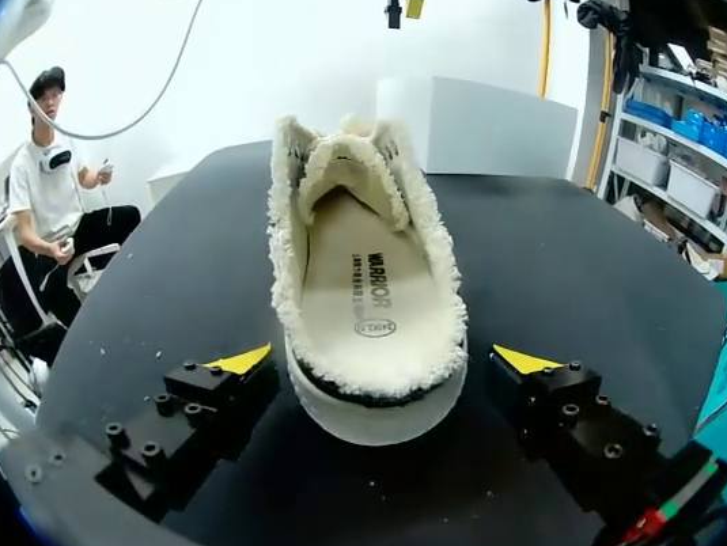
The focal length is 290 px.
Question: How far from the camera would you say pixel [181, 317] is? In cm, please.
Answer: About 15.5 cm

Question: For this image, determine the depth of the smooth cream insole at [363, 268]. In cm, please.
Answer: About 15.7 cm

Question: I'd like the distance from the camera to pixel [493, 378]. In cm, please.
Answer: About 9.5 cm

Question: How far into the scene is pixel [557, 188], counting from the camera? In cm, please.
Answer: About 36.8 cm

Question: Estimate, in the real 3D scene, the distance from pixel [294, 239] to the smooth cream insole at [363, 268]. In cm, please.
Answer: About 4.9 cm

